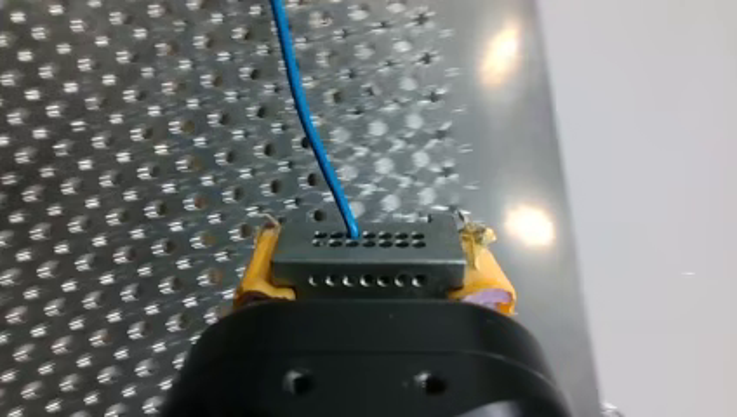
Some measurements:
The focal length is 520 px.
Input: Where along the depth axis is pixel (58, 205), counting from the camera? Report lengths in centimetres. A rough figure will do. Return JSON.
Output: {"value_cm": 27}
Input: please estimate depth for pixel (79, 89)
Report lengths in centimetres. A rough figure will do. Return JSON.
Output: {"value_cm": 27}
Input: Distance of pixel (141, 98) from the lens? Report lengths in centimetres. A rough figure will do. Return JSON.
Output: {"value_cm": 27}
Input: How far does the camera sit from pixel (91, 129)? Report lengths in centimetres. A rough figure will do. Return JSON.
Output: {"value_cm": 27}
